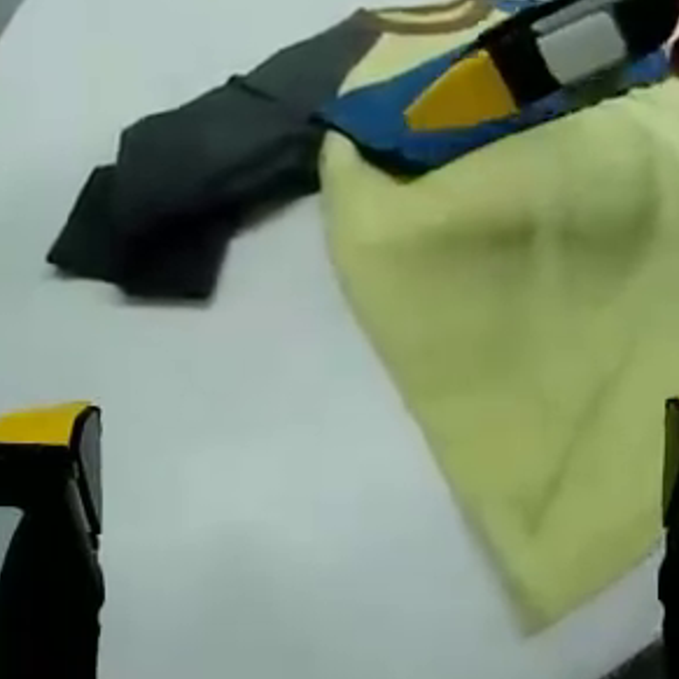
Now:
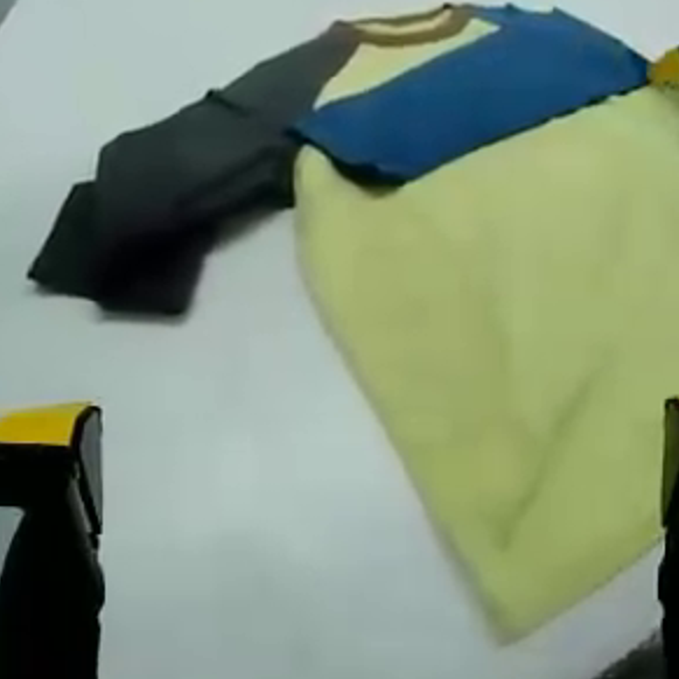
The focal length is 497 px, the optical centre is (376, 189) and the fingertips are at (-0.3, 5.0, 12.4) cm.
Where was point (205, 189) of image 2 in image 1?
[230, 173]
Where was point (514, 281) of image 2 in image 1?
[541, 267]
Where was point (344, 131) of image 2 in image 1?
[368, 118]
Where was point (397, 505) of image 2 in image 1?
[423, 492]
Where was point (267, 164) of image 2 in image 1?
[292, 150]
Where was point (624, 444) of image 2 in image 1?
[648, 431]
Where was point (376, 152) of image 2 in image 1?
[401, 139]
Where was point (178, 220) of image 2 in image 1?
[203, 204]
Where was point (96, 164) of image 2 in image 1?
[118, 148]
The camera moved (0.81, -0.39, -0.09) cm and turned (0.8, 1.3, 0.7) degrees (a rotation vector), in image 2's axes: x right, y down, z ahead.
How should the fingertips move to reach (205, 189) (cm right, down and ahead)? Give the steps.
In image 1: (230, 173)
Lens distortion: too large to triangulate
Depth by eye ≈ 27.0 cm
Right of the camera ≈ -9.7 cm
Down from the camera ≈ 0.0 cm
Offset = (right, down, depth) - fingertips = (-9.7, 0.0, 27.0) - (-0.3, 5.0, 12.4) = (-9.4, -5.0, 14.6) cm
Would closing now pinch that exact spot? no
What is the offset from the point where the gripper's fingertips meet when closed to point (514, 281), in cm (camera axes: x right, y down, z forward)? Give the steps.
In image 1: (541, 267)
Lens distortion: too large to triangulate
Depth by eye ≈ 23.0 cm
Right of the camera ≈ 6.6 cm
Down from the camera ≈ 4.4 cm
Offset = (right, down, depth) - fingertips = (6.6, 4.4, 23.0) - (-0.3, 5.0, 12.4) = (6.9, -0.6, 10.6) cm
Would closing now pinch that exact spot? no
